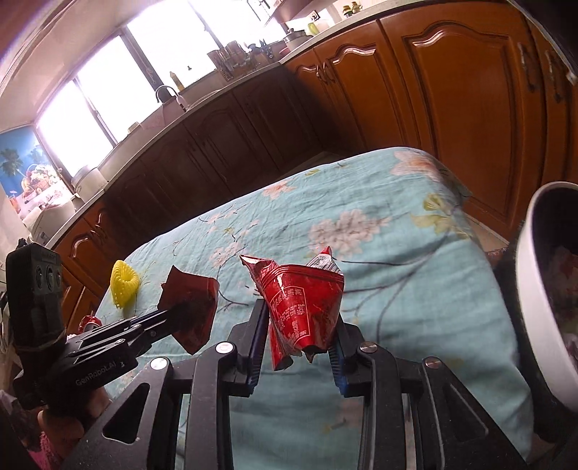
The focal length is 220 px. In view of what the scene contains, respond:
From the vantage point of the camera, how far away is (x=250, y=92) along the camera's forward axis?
3.598 ft

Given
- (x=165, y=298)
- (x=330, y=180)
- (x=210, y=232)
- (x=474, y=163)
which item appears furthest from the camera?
(x=474, y=163)

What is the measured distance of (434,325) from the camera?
0.382ft

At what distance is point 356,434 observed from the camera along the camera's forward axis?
0.311 ft

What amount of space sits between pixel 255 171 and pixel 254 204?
3.757ft

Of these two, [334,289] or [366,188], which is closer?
[334,289]

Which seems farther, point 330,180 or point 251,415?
point 330,180

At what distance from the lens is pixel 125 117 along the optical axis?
129.9 centimetres

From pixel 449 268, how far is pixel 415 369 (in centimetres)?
10.2

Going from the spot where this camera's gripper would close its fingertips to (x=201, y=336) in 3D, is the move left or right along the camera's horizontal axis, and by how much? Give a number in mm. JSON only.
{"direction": "left", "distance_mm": 74}

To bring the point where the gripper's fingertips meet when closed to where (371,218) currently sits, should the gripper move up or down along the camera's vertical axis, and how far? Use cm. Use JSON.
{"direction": "up", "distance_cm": 6.6}

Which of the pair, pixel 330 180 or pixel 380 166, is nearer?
pixel 380 166

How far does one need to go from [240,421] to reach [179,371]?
108mm

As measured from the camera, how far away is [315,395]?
12.5cm

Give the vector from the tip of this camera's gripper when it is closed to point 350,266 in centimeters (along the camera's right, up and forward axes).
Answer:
(4.8, 2.1, 5.6)

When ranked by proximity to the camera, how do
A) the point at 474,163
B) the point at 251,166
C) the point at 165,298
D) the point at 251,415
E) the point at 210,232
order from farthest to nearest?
the point at 251,166 → the point at 474,163 → the point at 210,232 → the point at 165,298 → the point at 251,415

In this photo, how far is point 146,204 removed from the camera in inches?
50.26

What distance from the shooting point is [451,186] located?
0.988ft

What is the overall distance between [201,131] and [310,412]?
1448 millimetres

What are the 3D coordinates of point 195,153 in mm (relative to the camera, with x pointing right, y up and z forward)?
(-616, 595, 1221)

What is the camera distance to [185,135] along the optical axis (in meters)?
1.14

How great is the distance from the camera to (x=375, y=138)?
0.86 m

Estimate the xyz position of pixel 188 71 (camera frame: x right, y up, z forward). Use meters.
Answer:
(-0.850, 1.428, 1.223)

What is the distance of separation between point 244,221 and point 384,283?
0.784 ft

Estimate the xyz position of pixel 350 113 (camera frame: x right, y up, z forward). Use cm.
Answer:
(26.6, 63.1, 88.3)

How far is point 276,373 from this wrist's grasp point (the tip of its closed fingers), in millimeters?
63

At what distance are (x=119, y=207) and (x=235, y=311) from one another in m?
1.58
